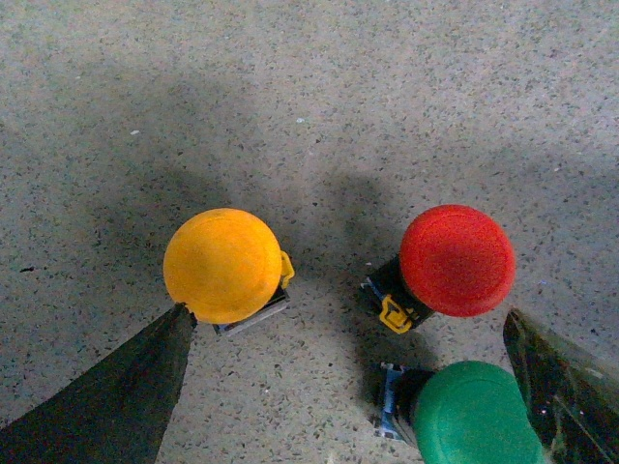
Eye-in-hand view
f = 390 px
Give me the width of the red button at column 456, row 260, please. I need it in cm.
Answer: About 4 centimetres across.
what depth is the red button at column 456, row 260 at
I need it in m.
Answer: 0.12 metres or so.
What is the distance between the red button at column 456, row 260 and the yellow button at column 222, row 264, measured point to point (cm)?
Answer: 7 centimetres
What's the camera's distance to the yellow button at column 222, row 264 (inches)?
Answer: Looks like 5 inches.
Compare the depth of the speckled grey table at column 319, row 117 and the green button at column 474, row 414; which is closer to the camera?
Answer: Going with the green button.
